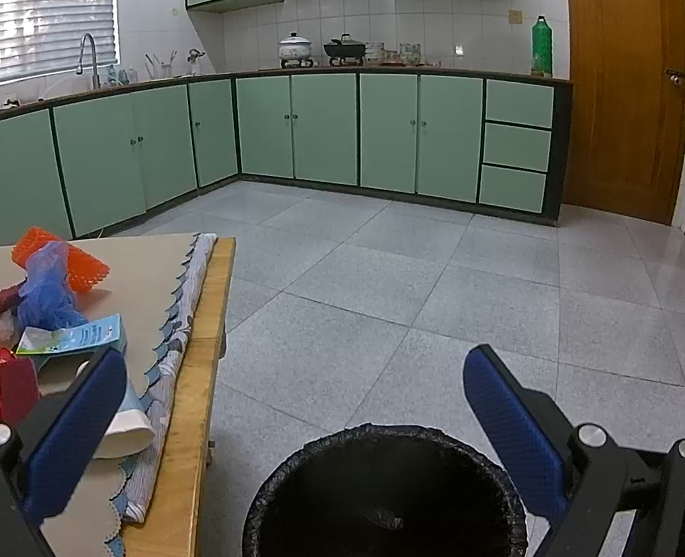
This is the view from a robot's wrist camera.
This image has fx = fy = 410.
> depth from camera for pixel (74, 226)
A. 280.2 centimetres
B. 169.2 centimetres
B.
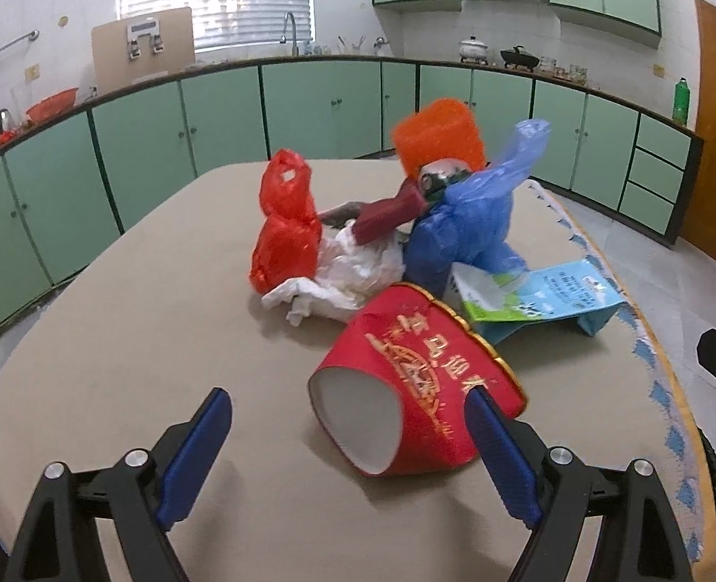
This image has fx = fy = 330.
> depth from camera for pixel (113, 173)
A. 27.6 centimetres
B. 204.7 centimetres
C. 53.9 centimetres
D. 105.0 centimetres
D.
